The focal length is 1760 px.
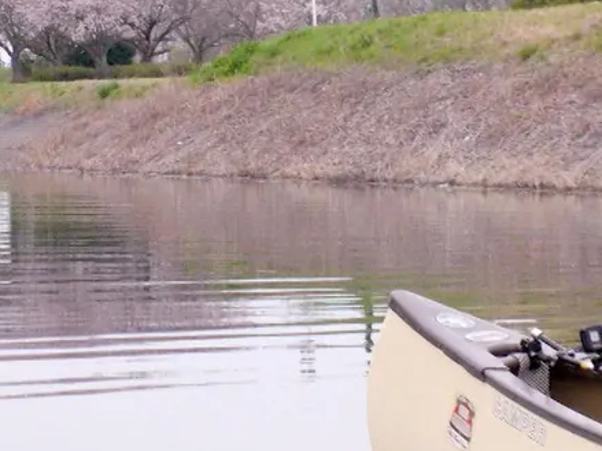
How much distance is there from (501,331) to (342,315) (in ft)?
16.2

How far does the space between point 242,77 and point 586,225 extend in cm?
1875

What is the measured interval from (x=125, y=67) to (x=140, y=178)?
896 inches

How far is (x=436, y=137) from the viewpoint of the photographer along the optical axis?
26.8m

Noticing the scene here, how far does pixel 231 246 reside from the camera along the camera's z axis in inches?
607

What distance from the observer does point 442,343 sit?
5.27m

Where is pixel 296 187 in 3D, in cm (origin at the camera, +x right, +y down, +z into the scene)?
(-6, -56, 2561)

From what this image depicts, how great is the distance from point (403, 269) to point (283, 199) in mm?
9520

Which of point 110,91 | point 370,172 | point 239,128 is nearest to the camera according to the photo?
point 370,172

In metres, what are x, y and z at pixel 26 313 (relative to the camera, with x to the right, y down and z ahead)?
(-1.68, 0.53, 10.88)

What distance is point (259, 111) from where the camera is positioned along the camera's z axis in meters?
32.2

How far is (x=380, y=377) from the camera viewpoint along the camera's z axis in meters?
5.57

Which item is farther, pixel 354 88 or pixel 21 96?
pixel 21 96

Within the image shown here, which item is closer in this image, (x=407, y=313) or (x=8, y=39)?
(x=407, y=313)

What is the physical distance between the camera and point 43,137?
38474mm

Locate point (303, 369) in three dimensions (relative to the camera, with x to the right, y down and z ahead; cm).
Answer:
(1, 71, 871)

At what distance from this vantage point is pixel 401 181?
2582 cm

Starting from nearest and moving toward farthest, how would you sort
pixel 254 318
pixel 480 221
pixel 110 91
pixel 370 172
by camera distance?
pixel 254 318 → pixel 480 221 → pixel 370 172 → pixel 110 91

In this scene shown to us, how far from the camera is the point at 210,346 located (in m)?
9.48

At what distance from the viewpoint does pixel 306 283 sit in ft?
40.4

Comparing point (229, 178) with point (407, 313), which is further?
point (229, 178)

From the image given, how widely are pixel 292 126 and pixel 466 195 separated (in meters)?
8.37

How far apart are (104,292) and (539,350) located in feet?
22.0
